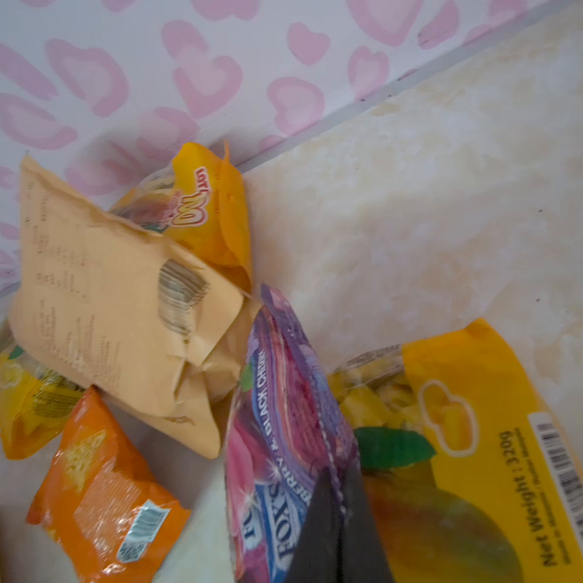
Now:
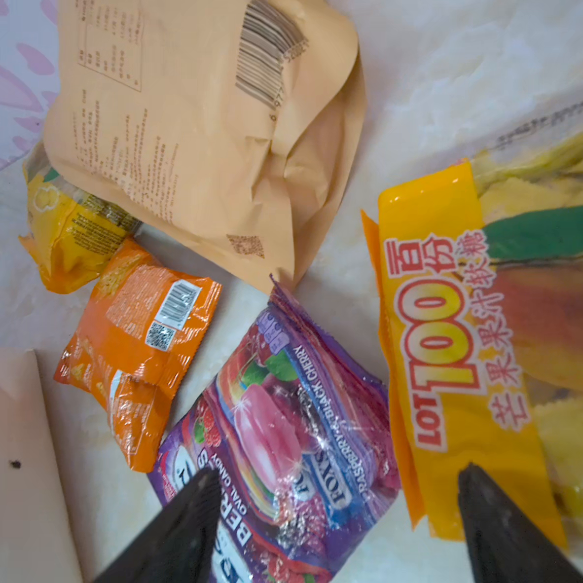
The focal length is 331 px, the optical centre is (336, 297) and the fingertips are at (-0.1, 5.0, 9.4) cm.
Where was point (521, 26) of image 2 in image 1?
[381, 240]
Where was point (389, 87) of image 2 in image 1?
[294, 277]
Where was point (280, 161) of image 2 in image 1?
[196, 367]
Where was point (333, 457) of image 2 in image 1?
out of view
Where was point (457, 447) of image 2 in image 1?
out of view
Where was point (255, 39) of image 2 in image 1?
[167, 291]
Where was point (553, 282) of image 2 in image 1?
[373, 490]
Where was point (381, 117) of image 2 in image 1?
[290, 299]
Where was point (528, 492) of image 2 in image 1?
out of view
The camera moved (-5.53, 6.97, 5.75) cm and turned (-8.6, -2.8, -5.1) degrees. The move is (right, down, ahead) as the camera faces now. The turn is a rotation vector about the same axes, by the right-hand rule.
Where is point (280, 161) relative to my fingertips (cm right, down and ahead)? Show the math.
Match in image 1: (196, 367)
Lens distortion: small, but non-square pixels can throw off triangulation
Estimated depth: about 17.2 cm
Right of the camera: about -2.9 cm
Down from the camera: about -6.7 cm
Offset = (right, down, depth) - fingertips = (-2.9, -6.7, 17.2) - (-0.1, 5.0, 9.4) = (-2.8, -11.7, 7.8) cm
If I closed now, would that point be between the fingertips? no
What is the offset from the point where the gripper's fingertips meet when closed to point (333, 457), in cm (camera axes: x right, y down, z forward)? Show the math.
Match in image 1: out of view, so can't triangulate
Estimated depth: about 15.0 cm
Right of the camera: about -0.1 cm
Down from the camera: about 6.8 cm
Offset = (right, down, depth) - fingertips = (-0.1, 6.8, 15.0) - (-0.1, 5.0, 9.4) = (0.0, 1.8, 5.6) cm
If I closed now, would that point be between the fingertips? no
